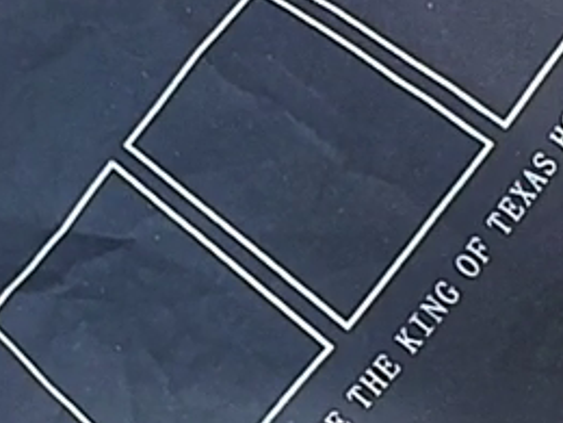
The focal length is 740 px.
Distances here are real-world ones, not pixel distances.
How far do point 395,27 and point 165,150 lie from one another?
0.275ft

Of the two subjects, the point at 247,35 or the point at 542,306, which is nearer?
the point at 542,306

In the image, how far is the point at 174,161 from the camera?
235 mm

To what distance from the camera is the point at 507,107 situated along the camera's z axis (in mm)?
215

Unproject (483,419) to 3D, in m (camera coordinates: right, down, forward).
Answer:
(0.058, 0.058, 0.197)

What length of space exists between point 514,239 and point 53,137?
0.16 m

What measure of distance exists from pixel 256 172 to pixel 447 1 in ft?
0.27

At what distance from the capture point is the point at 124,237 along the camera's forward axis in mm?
234

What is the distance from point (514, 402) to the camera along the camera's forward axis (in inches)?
7.72

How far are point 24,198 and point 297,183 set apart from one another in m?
0.10

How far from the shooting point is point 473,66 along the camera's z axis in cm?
22.1

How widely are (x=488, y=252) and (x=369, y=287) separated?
36 millimetres

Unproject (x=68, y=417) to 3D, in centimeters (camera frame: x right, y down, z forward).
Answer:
(-6.9, 6.6, 22.4)

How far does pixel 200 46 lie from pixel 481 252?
113 millimetres

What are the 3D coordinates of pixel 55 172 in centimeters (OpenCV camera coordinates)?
(-7.7, -1.4, 24.4)

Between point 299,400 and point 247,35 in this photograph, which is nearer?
point 299,400

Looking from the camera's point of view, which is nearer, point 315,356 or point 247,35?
point 315,356

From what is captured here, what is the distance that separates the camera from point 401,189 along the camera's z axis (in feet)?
0.71

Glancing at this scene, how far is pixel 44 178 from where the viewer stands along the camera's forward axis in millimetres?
244

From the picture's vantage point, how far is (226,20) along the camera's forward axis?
0.24 meters

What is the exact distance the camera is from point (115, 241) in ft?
0.77
